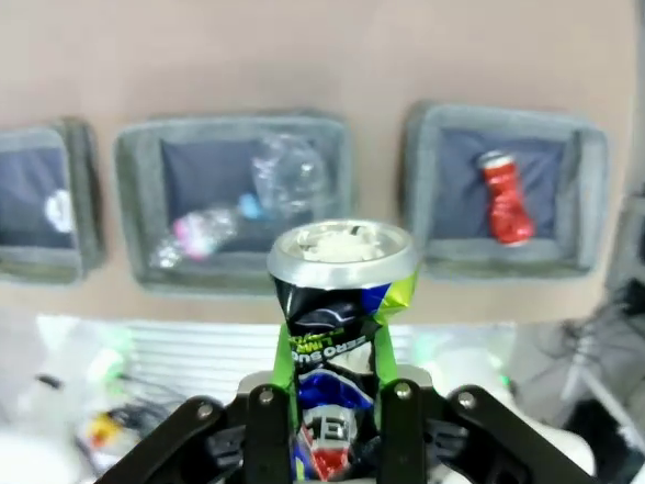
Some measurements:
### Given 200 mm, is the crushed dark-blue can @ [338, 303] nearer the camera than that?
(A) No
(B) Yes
B

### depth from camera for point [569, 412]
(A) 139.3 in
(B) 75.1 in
B

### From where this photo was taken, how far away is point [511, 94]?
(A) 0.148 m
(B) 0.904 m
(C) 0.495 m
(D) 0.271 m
C

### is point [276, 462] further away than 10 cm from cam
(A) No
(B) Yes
A

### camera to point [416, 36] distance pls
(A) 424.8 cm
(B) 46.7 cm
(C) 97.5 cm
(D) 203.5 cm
B

